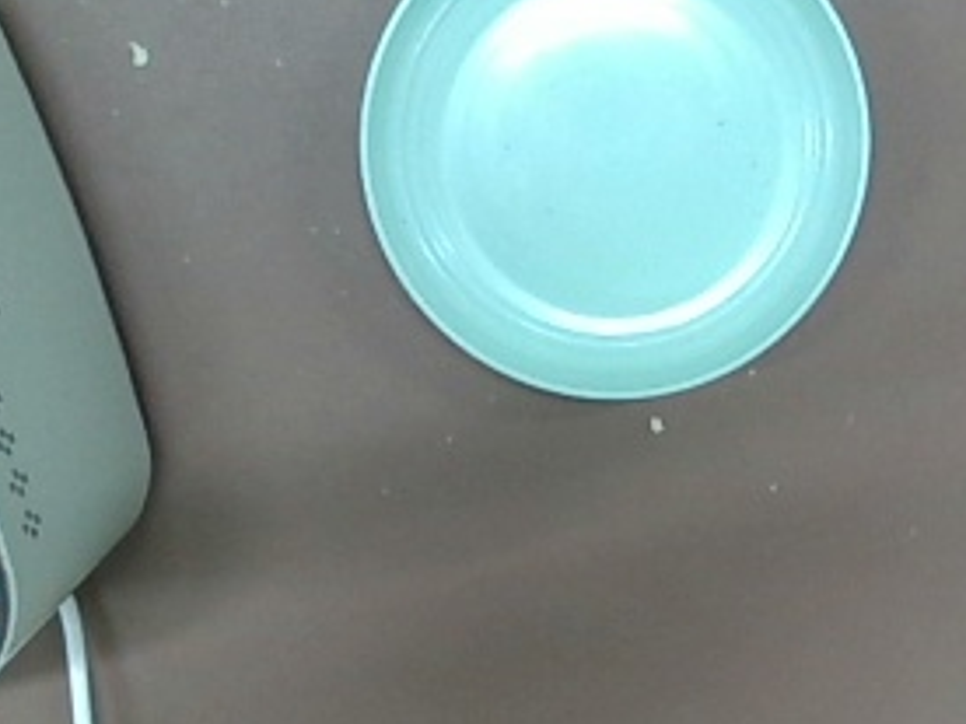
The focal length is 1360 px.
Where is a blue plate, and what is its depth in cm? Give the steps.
Location: (614, 110)
Edges: (362, 141), (869, 141)
Size in the image = 869 − 362 = 507 px
True size ≈ 19.9 cm
Distance = focal length × true size / size in the image = 1360 × 19.9 / 507 = 53.4 cm
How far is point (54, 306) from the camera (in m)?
0.475
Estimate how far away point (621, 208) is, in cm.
54.8
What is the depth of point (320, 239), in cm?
54.6
